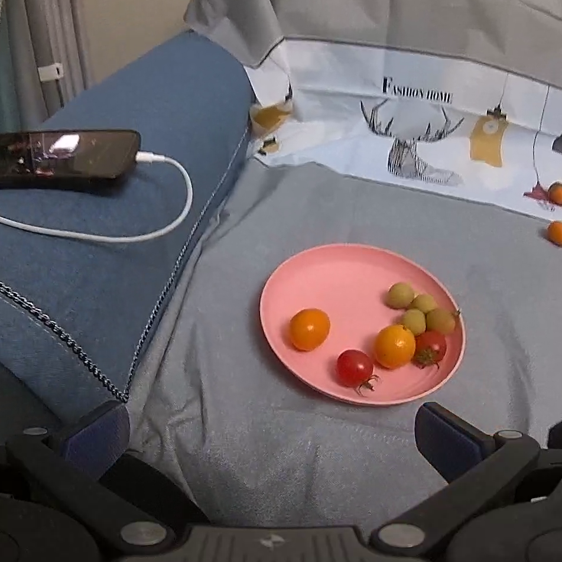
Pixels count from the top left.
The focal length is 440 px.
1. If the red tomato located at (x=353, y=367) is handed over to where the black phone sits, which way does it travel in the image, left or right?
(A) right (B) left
(B)
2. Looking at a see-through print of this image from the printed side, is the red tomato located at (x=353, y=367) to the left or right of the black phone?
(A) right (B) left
(A)
